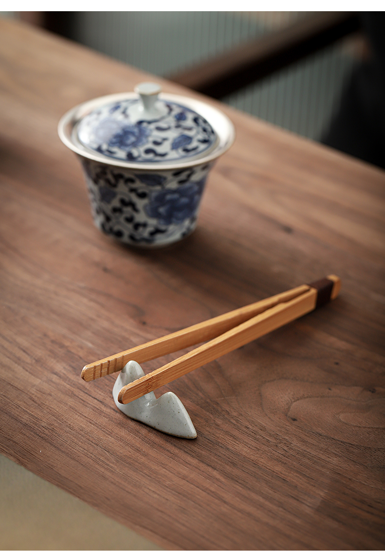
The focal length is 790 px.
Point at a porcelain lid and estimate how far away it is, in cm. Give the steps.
Position in the image: (146, 129)
Opposite edges: (77, 125), (216, 134)
Apparent size = √((216 − 77)² + (134 − 125)²) = 139 px
True size ≈ 8.0 cm
Depth = focal length × true size / apparent size = 790 × 8.0 / 139 = 45.5 cm
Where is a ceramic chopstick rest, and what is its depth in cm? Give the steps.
Position in the image: (154, 407)
Opposite edges: (117, 378), (195, 438)
Apparent size = √((195 − 117)² + (438 − 378)²) = 98 px
True size ≈ 4.7 cm
Depth = focal length × true size / apparent size = 790 × 4.7 / 98 = 37.9 cm
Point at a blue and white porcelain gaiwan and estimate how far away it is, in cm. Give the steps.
Position in the image: (146, 161)
Opposite edges: (140, 84), (155, 246)
Apparent size = √((155 − 140)² + (246 − 84)²) = 163 px
True size ≈ 9.6 cm
Depth = focal length × true size / apparent size = 790 × 9.6 / 163 = 46.5 cm
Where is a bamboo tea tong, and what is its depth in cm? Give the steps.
Position in the image: (215, 337)
Opposite edges: (84, 379), (339, 286)
Apparent size = √((339 − 84)² + (379 − 286)²) = 271 px
True size ≈ 14.4 cm
Depth = focal length × true size / apparent size = 790 × 14.4 / 271 = 42.0 cm
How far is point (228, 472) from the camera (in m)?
0.370
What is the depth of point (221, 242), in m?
0.512
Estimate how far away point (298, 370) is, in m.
0.422
